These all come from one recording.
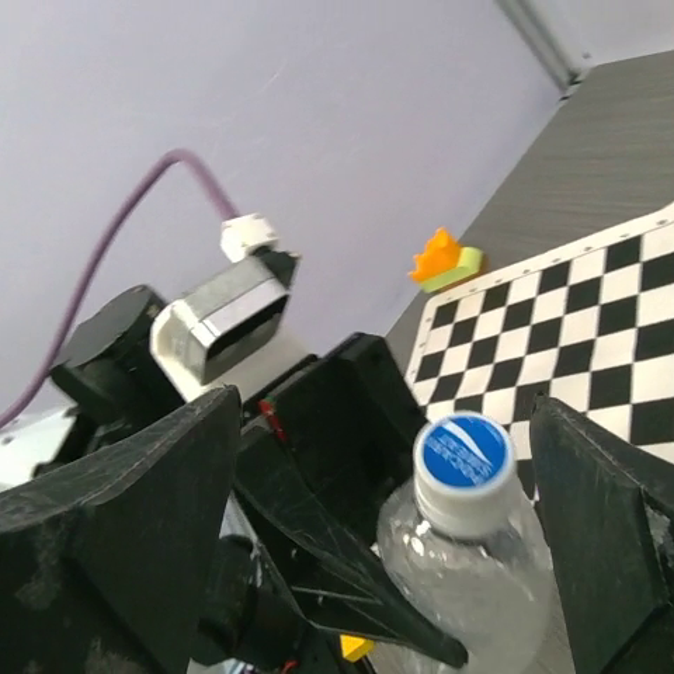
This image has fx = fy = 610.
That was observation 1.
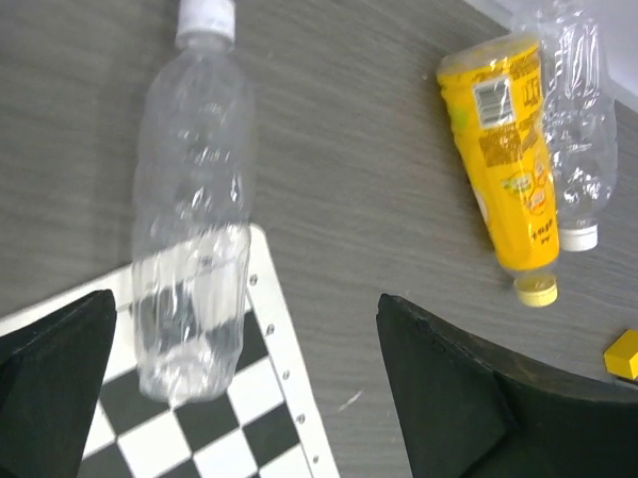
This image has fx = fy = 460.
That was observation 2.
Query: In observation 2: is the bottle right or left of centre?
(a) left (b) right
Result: (a)
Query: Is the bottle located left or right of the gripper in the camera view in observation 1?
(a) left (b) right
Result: (b)
